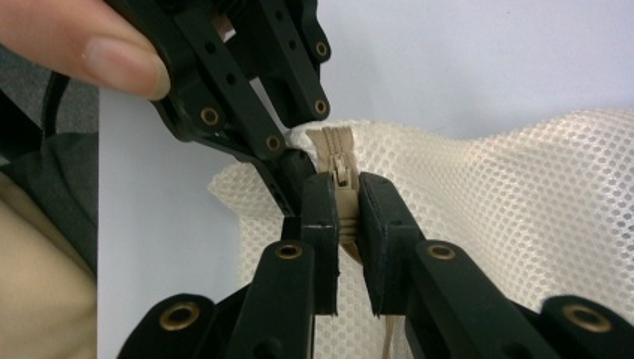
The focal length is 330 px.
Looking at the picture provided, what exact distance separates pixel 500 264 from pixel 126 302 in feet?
0.566

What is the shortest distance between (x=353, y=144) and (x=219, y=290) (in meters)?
0.100

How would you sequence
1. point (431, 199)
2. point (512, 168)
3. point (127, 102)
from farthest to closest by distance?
point (127, 102) > point (512, 168) > point (431, 199)

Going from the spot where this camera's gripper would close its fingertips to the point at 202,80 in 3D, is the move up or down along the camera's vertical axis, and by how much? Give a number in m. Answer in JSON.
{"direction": "up", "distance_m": 0.035}

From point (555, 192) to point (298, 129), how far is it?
124 mm

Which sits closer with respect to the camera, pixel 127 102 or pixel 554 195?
pixel 554 195

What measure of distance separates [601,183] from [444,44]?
116 millimetres

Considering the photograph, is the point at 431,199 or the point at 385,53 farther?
the point at 385,53

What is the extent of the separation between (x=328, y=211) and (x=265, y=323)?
0.109ft

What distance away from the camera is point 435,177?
0.148 m

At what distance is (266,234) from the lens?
0.154 metres

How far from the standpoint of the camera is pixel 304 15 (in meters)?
0.119

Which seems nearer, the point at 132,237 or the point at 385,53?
the point at 132,237

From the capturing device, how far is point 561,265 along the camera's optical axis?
142 millimetres

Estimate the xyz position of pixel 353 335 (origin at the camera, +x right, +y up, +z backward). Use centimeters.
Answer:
(1.3, -5.5, -11.3)

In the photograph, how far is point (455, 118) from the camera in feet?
0.601

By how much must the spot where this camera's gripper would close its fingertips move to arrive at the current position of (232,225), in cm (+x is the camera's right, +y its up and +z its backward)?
(-5.0, -1.6, -4.8)

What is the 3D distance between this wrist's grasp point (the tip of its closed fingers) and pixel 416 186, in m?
0.033

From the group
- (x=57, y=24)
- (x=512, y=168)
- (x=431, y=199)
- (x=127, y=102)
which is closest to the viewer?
(x=57, y=24)

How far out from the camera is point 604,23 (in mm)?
212

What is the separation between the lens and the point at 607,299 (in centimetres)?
13.5

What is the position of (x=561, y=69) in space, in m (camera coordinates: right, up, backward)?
(0.150, 0.067, -0.198)

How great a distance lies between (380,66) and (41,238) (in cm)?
23.6

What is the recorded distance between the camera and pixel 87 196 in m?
0.238

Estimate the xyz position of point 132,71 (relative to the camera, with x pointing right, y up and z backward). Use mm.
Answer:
(-46, 27, -81)

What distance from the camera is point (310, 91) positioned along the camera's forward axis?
12.0 cm

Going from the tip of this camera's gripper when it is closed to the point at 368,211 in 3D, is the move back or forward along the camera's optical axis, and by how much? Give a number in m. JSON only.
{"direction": "back", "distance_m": 0.030}
